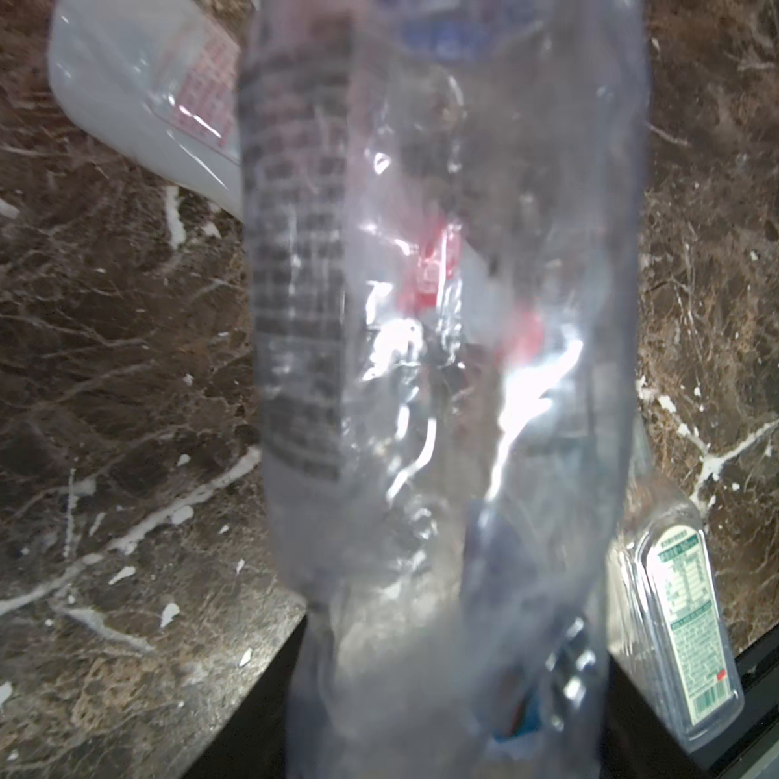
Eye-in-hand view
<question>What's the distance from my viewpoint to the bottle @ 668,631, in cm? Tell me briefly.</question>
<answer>Looking through the camera, the bottle @ 668,631 is about 19 cm away.</answer>
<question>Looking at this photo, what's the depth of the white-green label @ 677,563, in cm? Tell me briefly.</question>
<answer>The white-green label @ 677,563 lies at roughly 19 cm from the camera.</answer>
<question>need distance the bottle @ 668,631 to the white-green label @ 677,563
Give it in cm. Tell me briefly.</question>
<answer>Taking depth into account, the bottle @ 668,631 and the white-green label @ 677,563 are 3 cm apart.</answer>
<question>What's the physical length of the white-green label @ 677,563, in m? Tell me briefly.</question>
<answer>The true length of the white-green label @ 677,563, not its pixel size, is 0.08 m.</answer>
